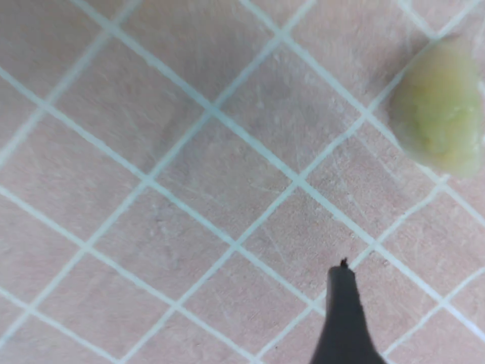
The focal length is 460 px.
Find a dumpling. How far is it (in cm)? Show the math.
Pixel: (438, 108)
Endpoints: (435, 41), (435, 170)
Size in the image = 170 − 41 = 129 px
Actual size ≈ 5.2 cm
Depth = focal length × actual size ÷ size in the image = 460 × 5.2 ÷ 129 = 18.5 cm
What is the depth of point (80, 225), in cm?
19.0
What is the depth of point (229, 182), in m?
0.19
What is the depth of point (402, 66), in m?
0.18
